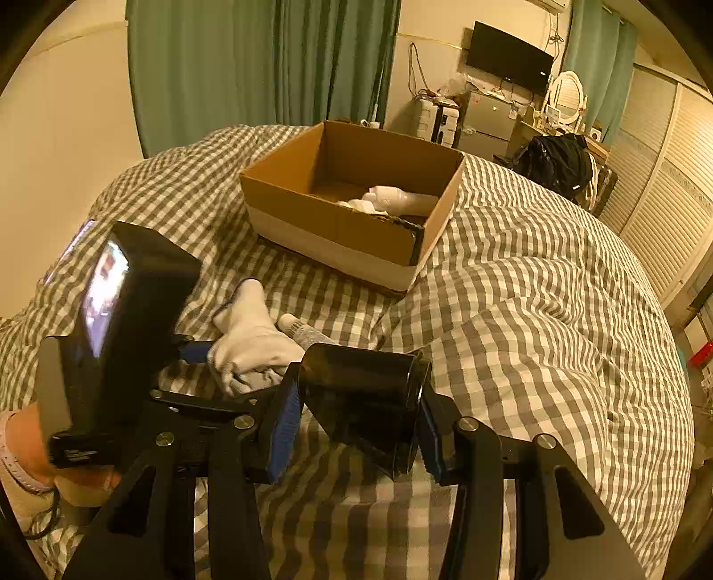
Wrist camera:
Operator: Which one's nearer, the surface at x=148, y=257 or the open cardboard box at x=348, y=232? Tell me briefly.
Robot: Going with the surface at x=148, y=257.
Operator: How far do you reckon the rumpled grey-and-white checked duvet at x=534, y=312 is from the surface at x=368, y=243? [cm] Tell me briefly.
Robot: Somewhere around 17.3 cm.
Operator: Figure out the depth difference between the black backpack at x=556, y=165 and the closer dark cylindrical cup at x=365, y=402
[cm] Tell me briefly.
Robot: It's 89.1 cm deeper.
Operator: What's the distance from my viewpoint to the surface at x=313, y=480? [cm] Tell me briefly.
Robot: 14.0 cm.
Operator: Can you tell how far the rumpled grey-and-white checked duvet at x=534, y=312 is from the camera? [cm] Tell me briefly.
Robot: 22.0 cm from the camera.
